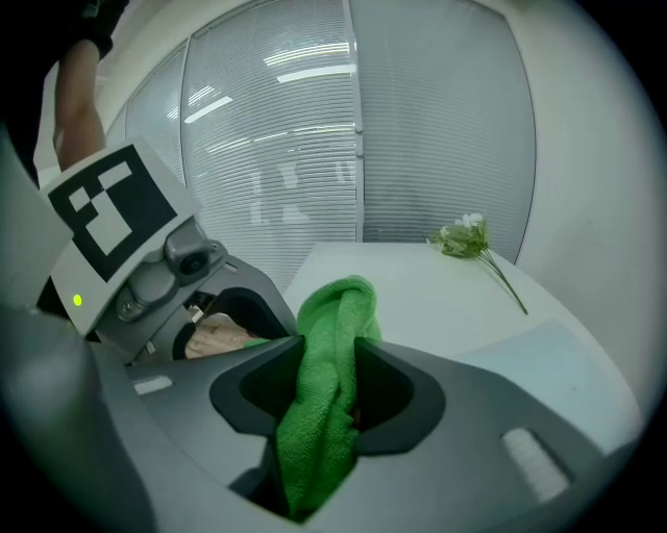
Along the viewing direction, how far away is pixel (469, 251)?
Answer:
332 mm
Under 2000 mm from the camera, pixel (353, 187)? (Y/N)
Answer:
Y
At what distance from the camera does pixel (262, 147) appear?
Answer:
614 mm
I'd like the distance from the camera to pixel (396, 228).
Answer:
715 mm
